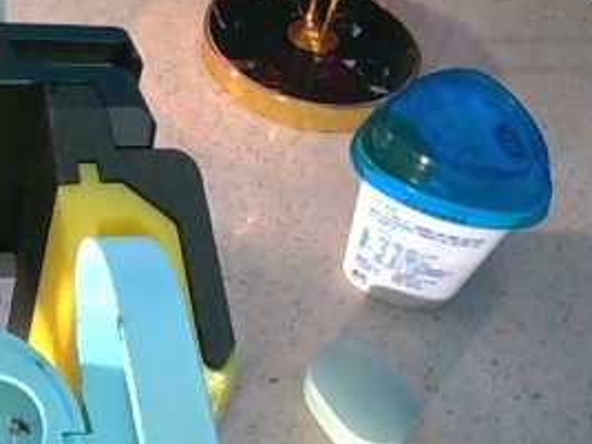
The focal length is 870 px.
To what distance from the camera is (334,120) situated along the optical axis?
1.888 ft

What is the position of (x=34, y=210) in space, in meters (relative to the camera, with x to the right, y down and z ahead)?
(-0.050, -0.002, 0.161)

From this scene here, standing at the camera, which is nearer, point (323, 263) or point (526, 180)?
point (526, 180)

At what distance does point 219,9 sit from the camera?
615 mm

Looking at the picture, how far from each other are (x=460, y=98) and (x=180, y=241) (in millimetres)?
330

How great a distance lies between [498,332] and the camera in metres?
0.498

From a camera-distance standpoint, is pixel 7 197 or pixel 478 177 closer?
pixel 7 197

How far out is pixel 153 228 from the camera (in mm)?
148

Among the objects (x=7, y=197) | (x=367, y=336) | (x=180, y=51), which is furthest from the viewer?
(x=180, y=51)

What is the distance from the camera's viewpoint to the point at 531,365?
1.596 feet

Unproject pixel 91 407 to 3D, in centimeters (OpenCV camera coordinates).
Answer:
(-2.8, 2.6, 11.6)

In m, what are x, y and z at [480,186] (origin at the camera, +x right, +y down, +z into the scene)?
(0.086, -0.017, 0.423)

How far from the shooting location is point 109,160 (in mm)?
152

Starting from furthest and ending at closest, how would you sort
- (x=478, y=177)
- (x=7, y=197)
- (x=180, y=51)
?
(x=180, y=51), (x=478, y=177), (x=7, y=197)

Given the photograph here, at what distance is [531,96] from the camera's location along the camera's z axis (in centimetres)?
66.0

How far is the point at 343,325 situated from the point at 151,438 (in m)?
0.393

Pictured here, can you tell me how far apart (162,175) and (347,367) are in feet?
0.949

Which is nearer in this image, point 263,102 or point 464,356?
point 464,356

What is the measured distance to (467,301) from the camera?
50.8 cm

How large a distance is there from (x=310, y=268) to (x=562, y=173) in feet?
0.687

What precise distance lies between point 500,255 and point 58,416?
17.79 inches

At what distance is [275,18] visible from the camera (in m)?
0.623

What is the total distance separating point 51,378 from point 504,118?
370 mm
